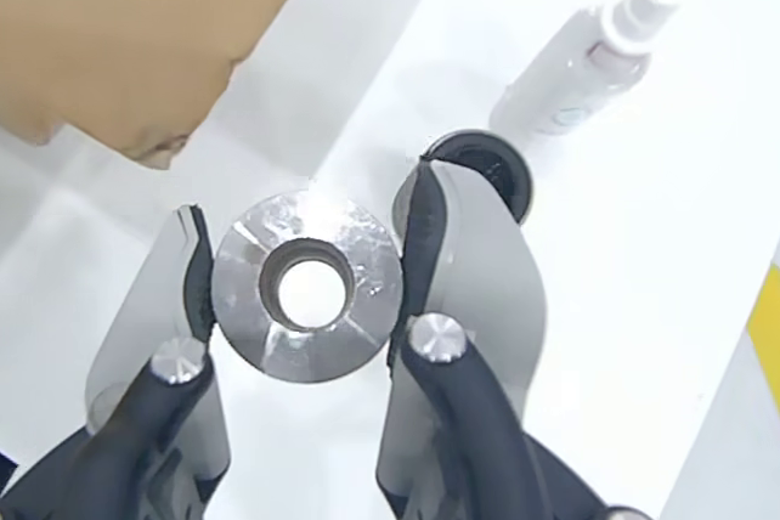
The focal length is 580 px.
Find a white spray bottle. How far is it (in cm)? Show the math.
Location: (589, 65)
Opposite edges: (550, 39), (616, 98)
Span in pixels = √((616 - 550)² + (98 - 39)²) = 89 px
Physical span ≈ 3.8 cm
Depth = focal length · physical span / span in pixels = 580 · 3.8 / 89 = 24.8 cm
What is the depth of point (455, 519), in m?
0.071
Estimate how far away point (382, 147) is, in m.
0.324
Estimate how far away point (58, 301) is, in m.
0.304
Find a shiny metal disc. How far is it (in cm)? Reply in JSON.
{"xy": [306, 298], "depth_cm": 11.0}
